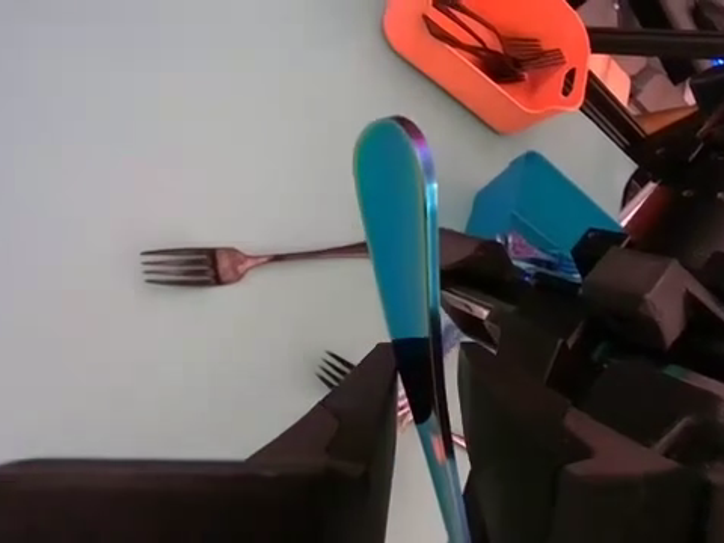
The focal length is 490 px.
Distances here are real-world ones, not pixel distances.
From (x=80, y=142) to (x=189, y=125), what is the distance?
6.8 centimetres

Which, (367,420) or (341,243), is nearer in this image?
(367,420)

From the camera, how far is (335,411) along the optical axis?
72mm

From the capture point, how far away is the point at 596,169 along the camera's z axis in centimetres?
58.2

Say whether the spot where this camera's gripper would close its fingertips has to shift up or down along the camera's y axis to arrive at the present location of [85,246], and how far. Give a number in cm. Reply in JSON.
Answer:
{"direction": "up", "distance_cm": 3.5}

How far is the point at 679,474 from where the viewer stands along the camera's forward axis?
0.04 metres

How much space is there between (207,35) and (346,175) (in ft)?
0.47

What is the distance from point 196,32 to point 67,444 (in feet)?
0.94

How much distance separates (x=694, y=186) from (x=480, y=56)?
0.42m

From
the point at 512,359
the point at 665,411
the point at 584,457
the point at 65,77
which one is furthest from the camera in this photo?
the point at 65,77

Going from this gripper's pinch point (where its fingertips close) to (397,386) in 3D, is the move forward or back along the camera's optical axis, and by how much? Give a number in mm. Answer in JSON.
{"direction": "back", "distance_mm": 23}

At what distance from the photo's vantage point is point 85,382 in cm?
27.1

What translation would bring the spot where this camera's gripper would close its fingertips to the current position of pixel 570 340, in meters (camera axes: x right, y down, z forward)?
(0.045, -0.001, 0.026)

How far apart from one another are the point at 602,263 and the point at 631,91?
691 mm

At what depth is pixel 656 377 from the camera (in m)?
0.11

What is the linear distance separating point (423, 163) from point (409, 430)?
313mm

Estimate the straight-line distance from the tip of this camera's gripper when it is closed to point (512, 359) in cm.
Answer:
4.7

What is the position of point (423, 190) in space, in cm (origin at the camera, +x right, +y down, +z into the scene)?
(1.1, -1.4, 8.5)

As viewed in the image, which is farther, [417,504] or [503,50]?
[503,50]

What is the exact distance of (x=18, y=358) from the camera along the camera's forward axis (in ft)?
0.85

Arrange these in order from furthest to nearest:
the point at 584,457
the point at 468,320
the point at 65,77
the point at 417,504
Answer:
the point at 417,504 > the point at 65,77 > the point at 468,320 > the point at 584,457

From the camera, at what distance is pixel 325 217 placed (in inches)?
14.79

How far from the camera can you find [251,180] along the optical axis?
0.35 metres

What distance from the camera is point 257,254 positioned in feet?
1.12

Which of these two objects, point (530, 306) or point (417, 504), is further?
point (417, 504)

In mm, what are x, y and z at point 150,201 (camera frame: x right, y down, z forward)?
(-134, -44, 314)

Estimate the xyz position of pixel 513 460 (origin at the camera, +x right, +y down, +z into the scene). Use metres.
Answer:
(0.022, 0.028, 0.071)
